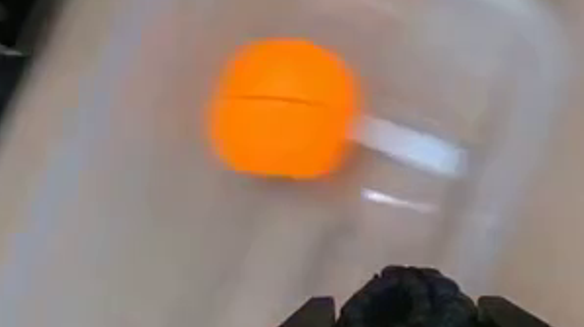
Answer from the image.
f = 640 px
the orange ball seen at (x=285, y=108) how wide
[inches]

2.0 in

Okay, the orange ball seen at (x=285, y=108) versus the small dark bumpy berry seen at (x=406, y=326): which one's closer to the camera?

The small dark bumpy berry

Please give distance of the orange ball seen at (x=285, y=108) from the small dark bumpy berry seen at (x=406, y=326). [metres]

0.127 m

